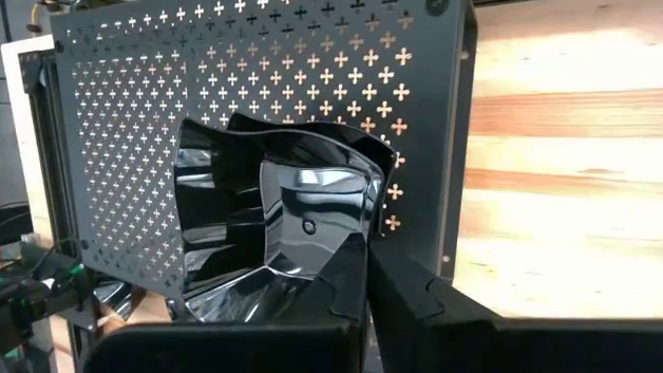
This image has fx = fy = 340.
Input: Need depth of the glossy black wavy-edged mini plate at <273, 225> from the camera.
Output: It's 5.4 inches away.
Input: Camera distance of point <493, 257>?
Output: Somewhere near 11.1 inches.
Input: Tell me the distance from the viewpoint to point <1, 126>.
Output: It's about 95.1 inches away.
Input: With point <231, 216> as zero, what's the depth of point <567, 42>?
Output: Approximately 3.7 inches.
Input: When you look at this photo, can you tell me which of the two, point <143, 13> or point <196, 171>, is positioned farther away from the camera that took it?
Output: point <143, 13>
Input: From this vantage point, how far off is point <374, 113>?
Output: Close to 6.6 inches.
Input: In three-dimensional space, how far apart are the glossy black wavy-edged mini plate at <273, 225> and point <374, 113>?
Output: Estimated: 2.9 inches.
Input: Roughly how far is point <1, 126> from point <143, 13> in the actual scene?
Output: 122.4 inches or so.
